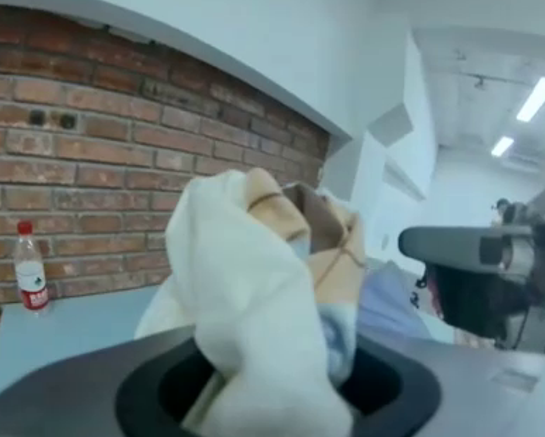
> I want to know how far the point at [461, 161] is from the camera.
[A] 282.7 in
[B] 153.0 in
B
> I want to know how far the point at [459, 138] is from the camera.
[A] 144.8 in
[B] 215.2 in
A
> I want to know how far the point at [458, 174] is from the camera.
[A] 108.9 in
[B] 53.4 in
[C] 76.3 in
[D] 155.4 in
D
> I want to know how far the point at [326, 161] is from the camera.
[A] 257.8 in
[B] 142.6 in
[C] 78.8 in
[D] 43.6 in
D
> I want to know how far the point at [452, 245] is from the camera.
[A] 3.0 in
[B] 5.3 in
B
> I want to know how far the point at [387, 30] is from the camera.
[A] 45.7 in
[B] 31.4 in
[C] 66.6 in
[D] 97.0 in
B
